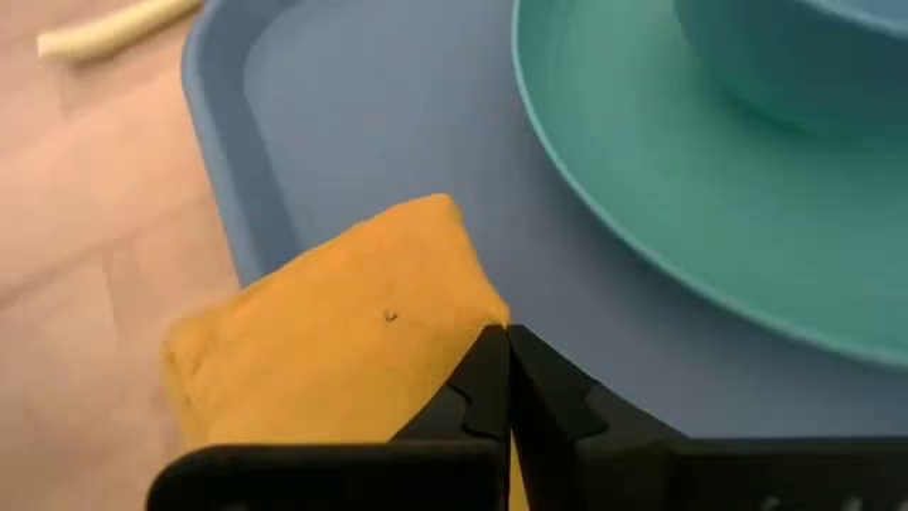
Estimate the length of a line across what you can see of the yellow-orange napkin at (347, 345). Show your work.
Real size ≈ 10.8 cm
Edge pixels: (185, 434), (483, 272)
Size in the image = sqrt((483 - 185)^2 + (434 - 272)^2) = 339 px
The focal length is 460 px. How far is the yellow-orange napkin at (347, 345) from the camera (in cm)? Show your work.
Depth = focal length * real size / size in the image = 460 * 10.8 / 339 = 14.7 cm
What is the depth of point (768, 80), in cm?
13.4
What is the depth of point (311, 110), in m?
0.223
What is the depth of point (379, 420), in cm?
12.5
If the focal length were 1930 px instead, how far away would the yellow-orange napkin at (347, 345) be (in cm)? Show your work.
Depth = focal length * real size / size in the image = 1930 * 10.8 / 339 = 61.5 cm
